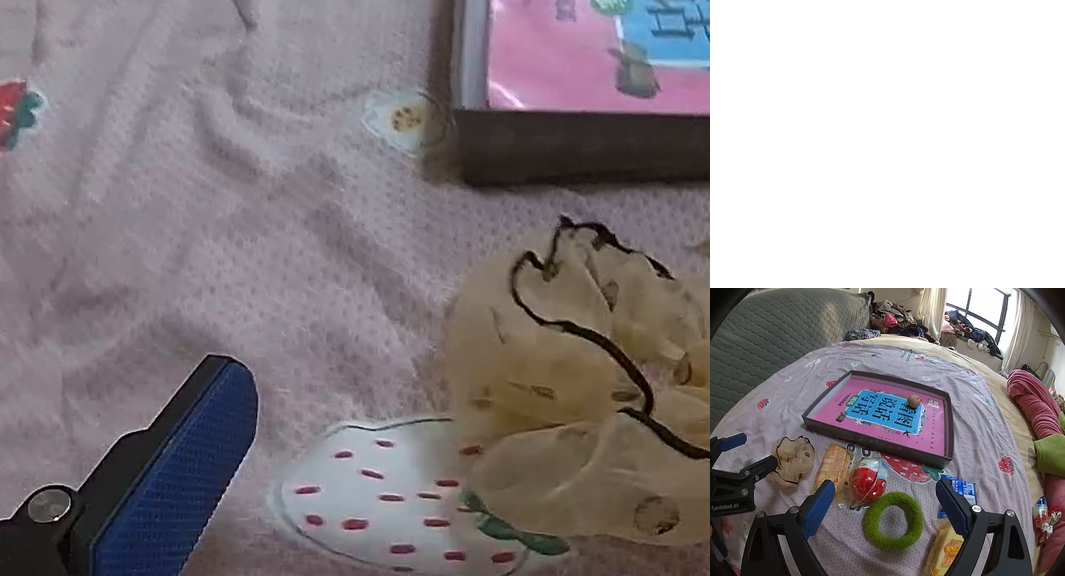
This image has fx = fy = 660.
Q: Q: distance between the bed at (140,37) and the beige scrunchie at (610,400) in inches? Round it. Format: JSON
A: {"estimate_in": 11}
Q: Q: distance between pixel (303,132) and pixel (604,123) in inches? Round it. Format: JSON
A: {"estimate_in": 5}
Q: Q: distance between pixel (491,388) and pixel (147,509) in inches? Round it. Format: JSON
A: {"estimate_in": 3}
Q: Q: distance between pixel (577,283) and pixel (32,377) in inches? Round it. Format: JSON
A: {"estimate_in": 7}
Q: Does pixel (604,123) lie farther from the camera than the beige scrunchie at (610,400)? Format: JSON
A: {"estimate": true}
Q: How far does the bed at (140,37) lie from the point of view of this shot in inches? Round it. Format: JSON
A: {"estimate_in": 12}
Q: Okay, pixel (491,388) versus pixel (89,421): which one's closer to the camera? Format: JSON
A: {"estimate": "pixel (491,388)"}
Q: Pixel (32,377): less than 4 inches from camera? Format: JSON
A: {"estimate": false}
